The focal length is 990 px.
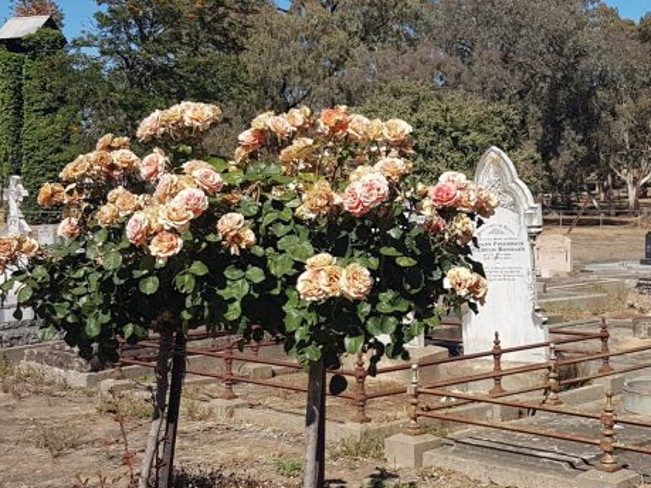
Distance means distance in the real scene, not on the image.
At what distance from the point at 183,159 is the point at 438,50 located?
46.1 m

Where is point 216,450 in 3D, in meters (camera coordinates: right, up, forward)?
(-1.11, -2.15, 10.59)

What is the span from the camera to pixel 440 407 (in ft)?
32.7

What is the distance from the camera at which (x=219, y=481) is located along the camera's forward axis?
7432 millimetres

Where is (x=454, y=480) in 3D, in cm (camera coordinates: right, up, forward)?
(117, -214, 887)

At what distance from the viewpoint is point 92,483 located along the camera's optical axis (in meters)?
9.37

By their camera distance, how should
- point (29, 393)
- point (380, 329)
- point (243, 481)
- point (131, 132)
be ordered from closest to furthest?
point (380, 329) < point (243, 481) < point (29, 393) < point (131, 132)

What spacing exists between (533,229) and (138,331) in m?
7.77

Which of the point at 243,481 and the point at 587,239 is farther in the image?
the point at 587,239

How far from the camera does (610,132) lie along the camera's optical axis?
51.7 m

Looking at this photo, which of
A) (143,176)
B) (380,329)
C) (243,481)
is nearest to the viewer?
(380,329)

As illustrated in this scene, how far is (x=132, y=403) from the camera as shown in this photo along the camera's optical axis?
1286 cm

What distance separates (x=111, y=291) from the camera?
5438mm

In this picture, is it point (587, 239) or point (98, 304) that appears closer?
point (98, 304)

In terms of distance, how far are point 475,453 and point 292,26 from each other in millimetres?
43489

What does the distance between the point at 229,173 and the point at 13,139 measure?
40.4m

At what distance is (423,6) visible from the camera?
192 feet

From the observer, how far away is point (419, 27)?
57.2m

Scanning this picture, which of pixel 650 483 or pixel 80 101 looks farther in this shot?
pixel 80 101

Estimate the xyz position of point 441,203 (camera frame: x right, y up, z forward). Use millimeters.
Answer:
(557, 194, 4710)

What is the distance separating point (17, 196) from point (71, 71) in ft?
40.2

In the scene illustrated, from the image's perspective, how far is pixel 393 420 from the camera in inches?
455

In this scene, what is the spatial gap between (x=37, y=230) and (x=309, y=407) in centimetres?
2818
